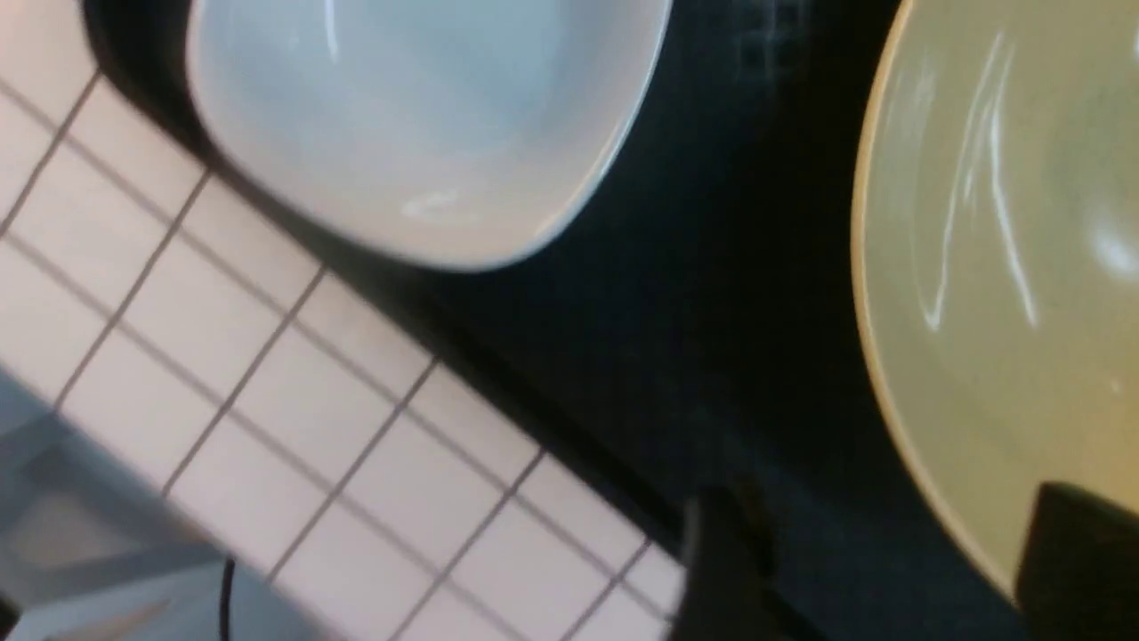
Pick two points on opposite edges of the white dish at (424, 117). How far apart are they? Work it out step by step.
Physical size ≈ 12.2 cm
Edge pixels: (210, 134), (625, 134)
Size in the image = 625 - 210 = 415 px
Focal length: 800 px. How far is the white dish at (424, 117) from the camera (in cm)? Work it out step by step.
Depth = focal length · physical size / size in the image = 800 · 12.2 / 415 = 23.5 cm
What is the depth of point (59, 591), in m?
0.342
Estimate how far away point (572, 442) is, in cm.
27.9
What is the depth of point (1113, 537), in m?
0.104
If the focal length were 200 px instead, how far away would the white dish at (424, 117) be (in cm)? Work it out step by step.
Depth = focal length · physical size / size in the image = 200 · 12.2 / 415 = 5.9 cm
